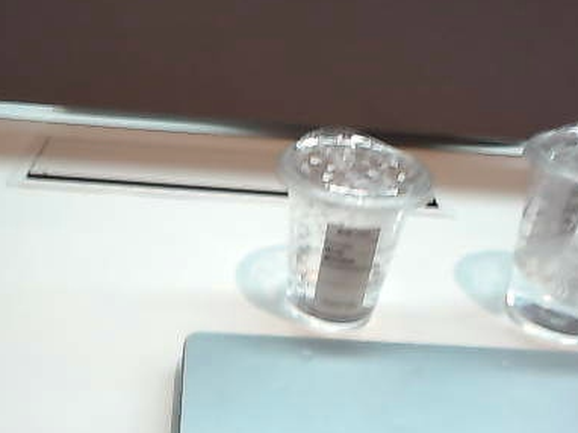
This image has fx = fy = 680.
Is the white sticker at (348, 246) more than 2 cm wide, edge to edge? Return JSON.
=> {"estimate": true}
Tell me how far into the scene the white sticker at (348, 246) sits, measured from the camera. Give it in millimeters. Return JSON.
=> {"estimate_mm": 412}
